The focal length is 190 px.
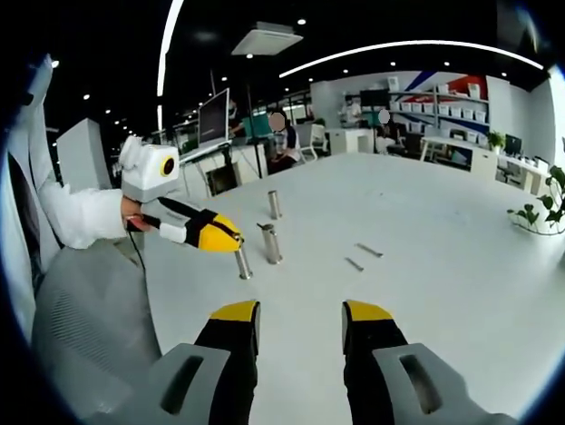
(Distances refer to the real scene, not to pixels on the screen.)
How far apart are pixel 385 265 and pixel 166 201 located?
1.077 feet

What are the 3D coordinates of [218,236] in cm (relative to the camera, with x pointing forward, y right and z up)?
(21.1, -7.4, -2.7)

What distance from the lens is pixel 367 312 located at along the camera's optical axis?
84mm

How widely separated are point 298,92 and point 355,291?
6.177 m

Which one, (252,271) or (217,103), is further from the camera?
(217,103)

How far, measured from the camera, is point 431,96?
310.3 centimetres

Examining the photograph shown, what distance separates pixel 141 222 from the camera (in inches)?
8.43

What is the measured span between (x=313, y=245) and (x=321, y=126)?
11.798ft

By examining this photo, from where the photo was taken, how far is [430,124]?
11.298 feet

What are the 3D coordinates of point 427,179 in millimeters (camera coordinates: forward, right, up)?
(556, 532, 127)

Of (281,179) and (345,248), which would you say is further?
(281,179)

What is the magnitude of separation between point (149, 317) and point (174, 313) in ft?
0.249

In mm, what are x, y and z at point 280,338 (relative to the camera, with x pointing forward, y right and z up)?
(183, -3, -140)

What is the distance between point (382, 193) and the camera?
0.488 meters

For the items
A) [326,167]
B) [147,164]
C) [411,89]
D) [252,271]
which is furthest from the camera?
[411,89]

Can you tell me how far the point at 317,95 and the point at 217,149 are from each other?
18.401 feet

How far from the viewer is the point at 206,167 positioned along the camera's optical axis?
1.858 metres

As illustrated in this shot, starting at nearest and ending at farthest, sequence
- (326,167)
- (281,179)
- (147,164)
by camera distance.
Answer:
(147,164) → (281,179) → (326,167)

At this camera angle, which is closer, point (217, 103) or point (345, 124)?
point (217, 103)

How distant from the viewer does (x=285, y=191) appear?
61.2cm

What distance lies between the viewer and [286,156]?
96.01 inches

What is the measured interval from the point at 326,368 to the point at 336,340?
0.036 meters

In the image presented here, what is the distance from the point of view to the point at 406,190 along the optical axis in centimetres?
49.0
